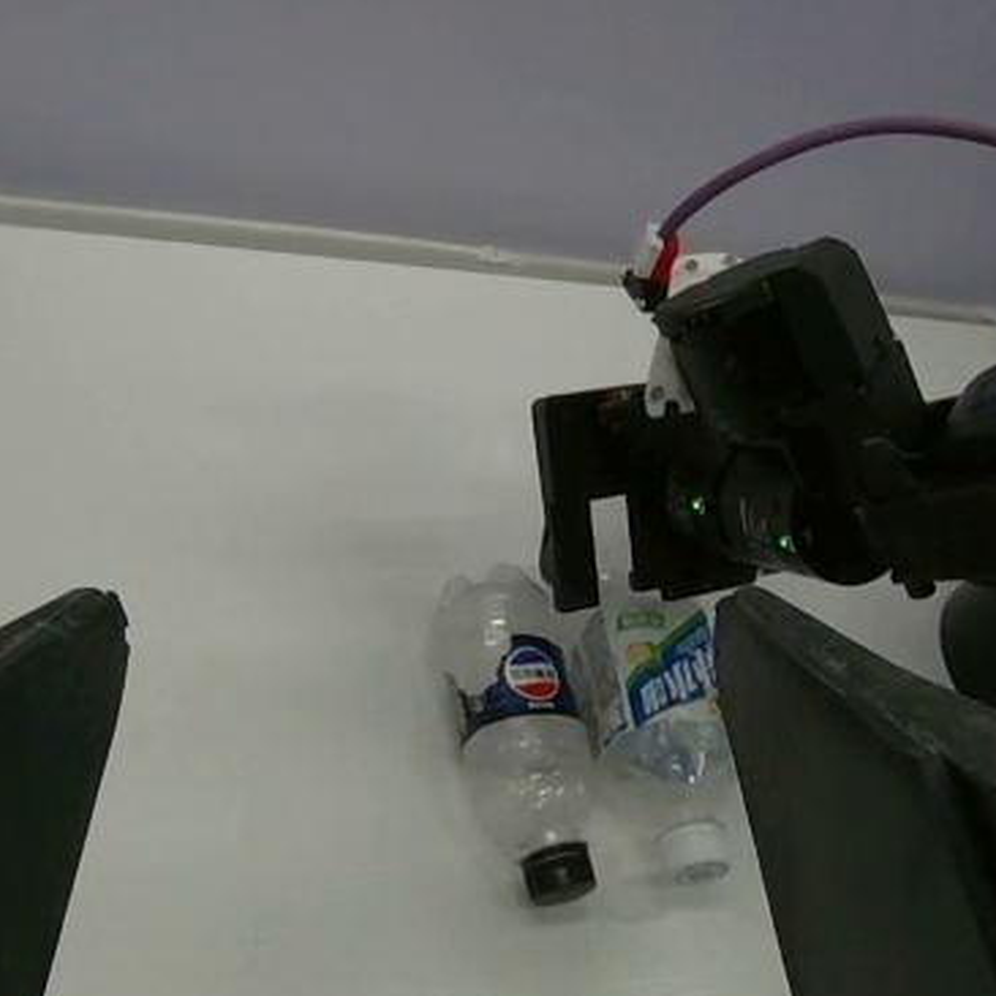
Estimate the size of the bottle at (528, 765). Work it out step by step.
Physical span ≈ 14.8 cm
Edge pixels: (478, 583), (566, 901)
Span in pixels = √((566 - 478)² + (901 - 583)²) = 330 px
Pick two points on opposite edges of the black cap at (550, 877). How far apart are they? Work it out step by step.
Physical span ≈ 3.0 cm
Edge pixels: (525, 886), (592, 863)
Span in pixels = √((592 - 525)² + (886 - 863)²) = 71 px
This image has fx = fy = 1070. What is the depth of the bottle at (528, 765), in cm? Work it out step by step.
Distance = focal length × physical span / span in pixels = 1070 × 14.8 / 330 = 48.0 cm
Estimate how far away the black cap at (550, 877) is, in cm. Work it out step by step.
Distance = focal length × physical span / span in pixels = 1070 × 3.0 / 71 = 45.2 cm
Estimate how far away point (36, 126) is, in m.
0.676
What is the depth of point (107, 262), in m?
0.669
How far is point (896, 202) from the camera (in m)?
0.881
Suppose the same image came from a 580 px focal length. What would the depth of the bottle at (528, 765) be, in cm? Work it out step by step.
Distance = focal length × physical span / span in pixels = 580 × 14.8 / 330 = 26.0 cm
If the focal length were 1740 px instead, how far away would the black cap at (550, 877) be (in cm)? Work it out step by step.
Distance = focal length × physical span / span in pixels = 1740 × 3.0 / 71 = 73.5 cm
